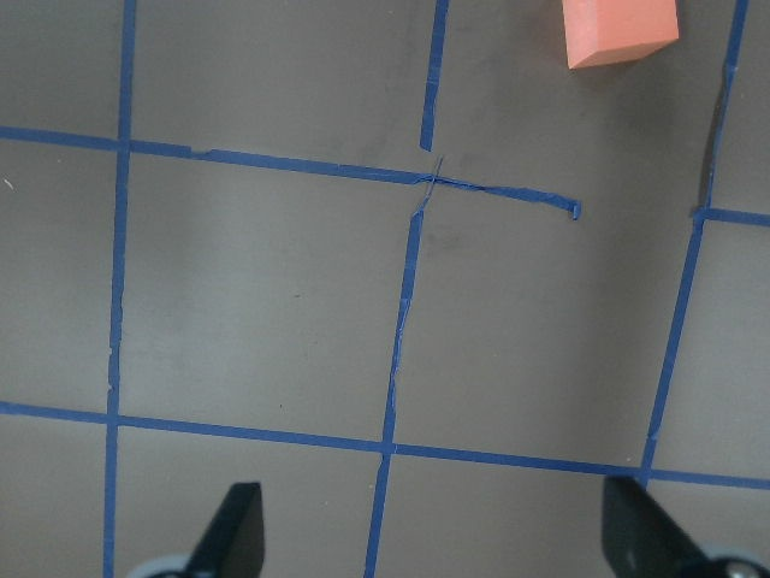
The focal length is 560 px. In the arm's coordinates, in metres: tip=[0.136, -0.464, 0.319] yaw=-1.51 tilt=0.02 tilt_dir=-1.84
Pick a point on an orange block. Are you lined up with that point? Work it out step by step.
Orange block: pixel (616, 29)
Going straight down, the gripper lands at: (395, 316)
Offset right in the picture ≈ 0.157 m
Offset up in the picture ≈ 0.209 m
Picture right, in the arm's axes = (cos(yaw), sin(yaw)) = (cos(-1.51), sin(-1.51)) = (0.061, -0.998)
Picture up, in the arm's axes = (-sin(yaw), cos(yaw)) = (0.998, 0.061)
Move = offset right × picture right + offset up × picture up = 0.157 × (0.061, -0.998) + 0.209 × (0.998, 0.061) = (0.218, -0.144) m
Target = tip + move = (0.136, -0.464) + (0.218, -0.144) = (0.354, -0.608) m
Distance to move = √(0.218² + (-0.144)²) = 0.261 m
Lined up (within 0.02 m)? 0.261 ≥ 0.02, so no
